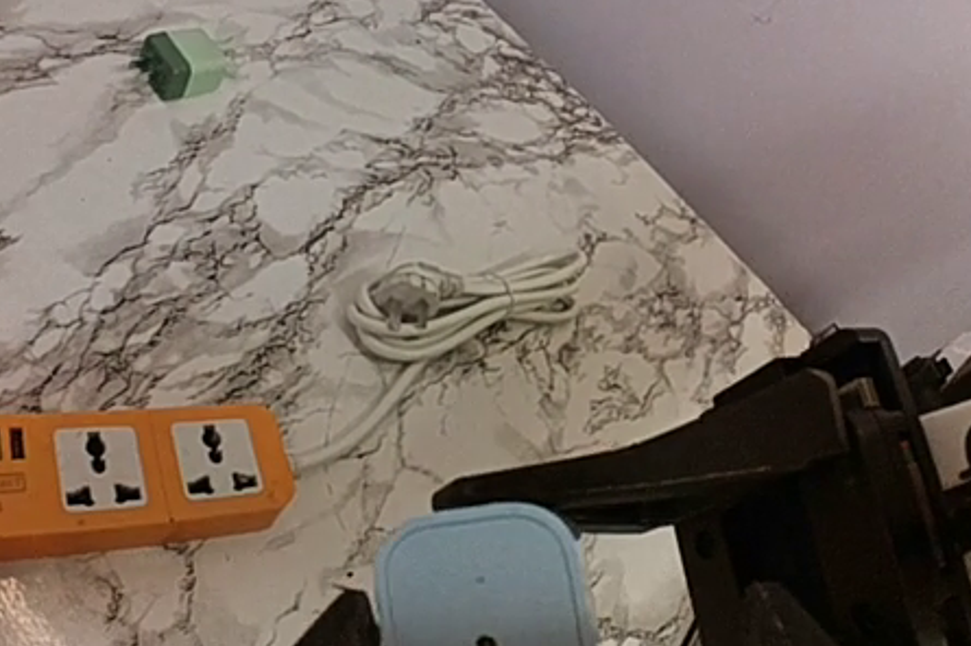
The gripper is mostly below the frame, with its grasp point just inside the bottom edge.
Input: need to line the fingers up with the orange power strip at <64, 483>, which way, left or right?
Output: left
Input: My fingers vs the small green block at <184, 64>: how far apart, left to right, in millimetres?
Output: 229 millimetres to the left
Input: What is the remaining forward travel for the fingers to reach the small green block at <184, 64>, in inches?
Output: approx. 14 inches
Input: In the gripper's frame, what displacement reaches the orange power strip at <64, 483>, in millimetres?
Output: 183 millimetres to the left / 87 millimetres down / 102 millimetres forward
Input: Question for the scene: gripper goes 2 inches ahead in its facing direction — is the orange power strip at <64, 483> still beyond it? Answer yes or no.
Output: yes
